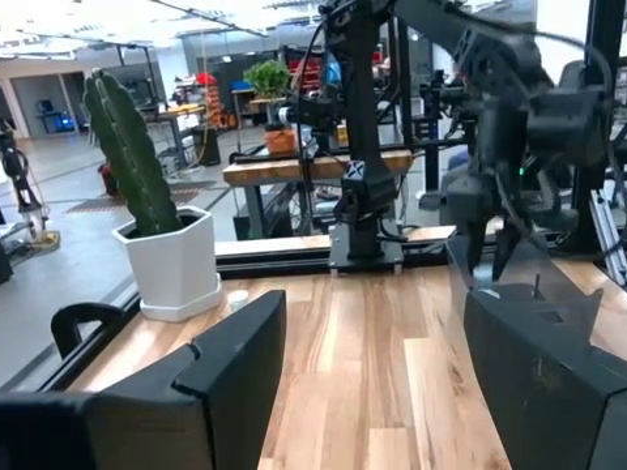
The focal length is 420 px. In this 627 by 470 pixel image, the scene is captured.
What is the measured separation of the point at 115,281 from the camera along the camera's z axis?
117.75 inches

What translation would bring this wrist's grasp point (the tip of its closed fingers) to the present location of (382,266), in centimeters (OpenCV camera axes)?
(9.9, 3.4, 60.6)

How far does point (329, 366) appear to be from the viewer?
507 mm

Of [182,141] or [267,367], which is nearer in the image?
[267,367]

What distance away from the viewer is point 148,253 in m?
0.613

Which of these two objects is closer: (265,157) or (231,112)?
(265,157)

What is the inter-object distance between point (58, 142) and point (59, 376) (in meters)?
5.949

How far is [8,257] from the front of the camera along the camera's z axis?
11.705 ft

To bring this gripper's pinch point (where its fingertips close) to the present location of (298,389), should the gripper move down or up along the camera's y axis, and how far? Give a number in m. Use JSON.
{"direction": "down", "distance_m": 0.155}

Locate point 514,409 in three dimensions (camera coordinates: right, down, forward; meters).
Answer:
(0.039, 0.034, 0.079)

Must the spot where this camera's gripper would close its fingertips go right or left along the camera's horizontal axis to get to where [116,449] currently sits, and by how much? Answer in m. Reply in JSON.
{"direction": "left", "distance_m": 0.037}

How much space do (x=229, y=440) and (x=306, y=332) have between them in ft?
1.722

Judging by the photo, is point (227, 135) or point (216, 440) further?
point (227, 135)

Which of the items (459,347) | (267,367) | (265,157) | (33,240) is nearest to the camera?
(267,367)

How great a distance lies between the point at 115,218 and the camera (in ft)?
14.836

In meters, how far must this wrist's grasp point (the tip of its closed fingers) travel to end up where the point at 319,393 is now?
0.390

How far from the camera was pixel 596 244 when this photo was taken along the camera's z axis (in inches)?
25.75

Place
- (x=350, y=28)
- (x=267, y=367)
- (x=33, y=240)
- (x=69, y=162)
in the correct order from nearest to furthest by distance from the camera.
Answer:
(x=267, y=367), (x=350, y=28), (x=33, y=240), (x=69, y=162)

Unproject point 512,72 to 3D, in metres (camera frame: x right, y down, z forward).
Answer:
(0.207, -0.169, 0.425)

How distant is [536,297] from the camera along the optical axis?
578 mm

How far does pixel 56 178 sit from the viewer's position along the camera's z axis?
17.060ft

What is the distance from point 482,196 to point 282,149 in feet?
5.422

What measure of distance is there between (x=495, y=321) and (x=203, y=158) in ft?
17.436

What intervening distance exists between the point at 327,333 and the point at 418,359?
133 millimetres

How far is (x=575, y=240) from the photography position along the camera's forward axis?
67.3cm

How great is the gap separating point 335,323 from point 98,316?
0.349m

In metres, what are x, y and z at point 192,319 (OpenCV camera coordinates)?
(-0.182, 0.128, 0.657)
